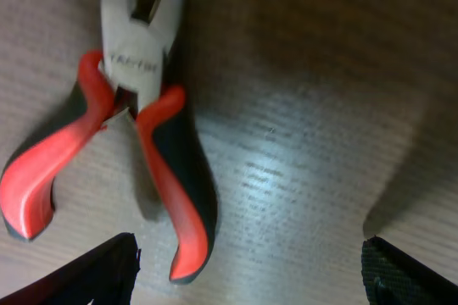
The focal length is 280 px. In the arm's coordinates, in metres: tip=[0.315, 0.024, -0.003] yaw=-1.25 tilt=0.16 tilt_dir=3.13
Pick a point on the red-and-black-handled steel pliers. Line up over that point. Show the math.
Red-and-black-handled steel pliers: pixel (177, 177)
Spot straight below the gripper: (250, 227)
Error right in the picture ≈ -0.020 m
Error up in the picture ≈ 0.032 m
Picture right, in the arm's axes = (cos(yaw), sin(yaw)) = (cos(-1.25), sin(-1.25)) = (0.315, -0.949)
Picture up, in the arm's axes = (-sin(yaw), cos(yaw)) = (0.949, 0.315)
Move = error right · picture right + error up · picture up = -0.020 · (0.315, -0.949) + 0.032 · (0.949, 0.315) = (0.024, 0.029) m
Goal = tip + move = (0.315, 0.024) + (0.024, 0.029) = (0.339, 0.053) m
Length of the move = √(0.024² + 0.029²) = 0.038 m
Lined up already (within 0.02 m)? 0.038 ≥ 0.02, so no
